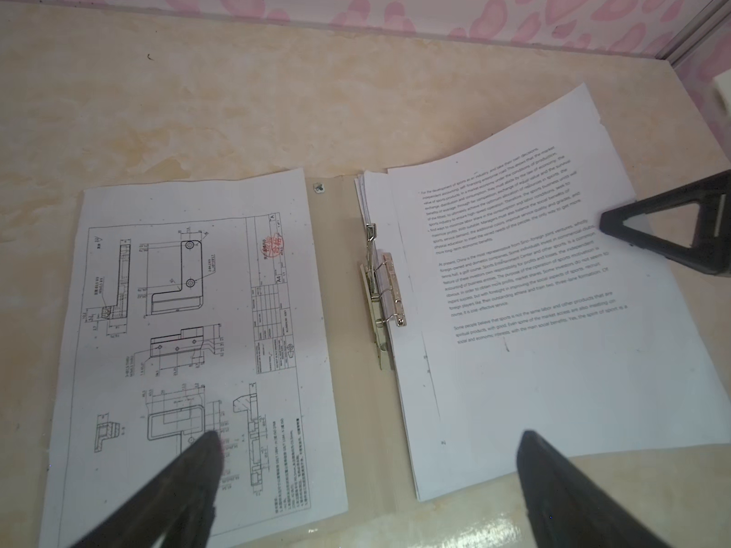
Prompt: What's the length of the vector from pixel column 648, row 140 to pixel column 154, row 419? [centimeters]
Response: ~73.0 cm

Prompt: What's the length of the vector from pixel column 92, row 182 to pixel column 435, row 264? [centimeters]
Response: ~35.1 cm

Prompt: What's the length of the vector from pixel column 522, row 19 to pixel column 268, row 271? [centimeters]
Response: ~56.7 cm

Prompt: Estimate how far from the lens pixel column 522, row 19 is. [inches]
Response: Estimated at 19.8 in.

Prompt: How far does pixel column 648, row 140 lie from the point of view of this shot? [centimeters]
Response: About 48.4 cm.

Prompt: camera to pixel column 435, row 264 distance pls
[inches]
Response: Estimated at 13.2 in.

